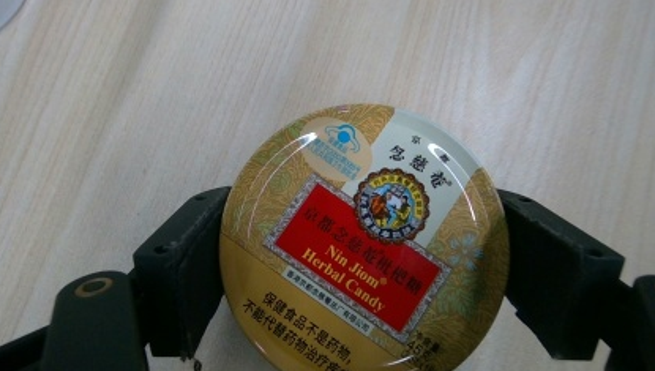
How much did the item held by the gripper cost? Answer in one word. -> Unknown
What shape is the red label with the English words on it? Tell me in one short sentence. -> The red label is rectangular.
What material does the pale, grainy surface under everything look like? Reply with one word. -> Wood
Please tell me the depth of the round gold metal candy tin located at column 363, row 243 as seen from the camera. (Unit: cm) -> Somewhere near 7.8 cm.
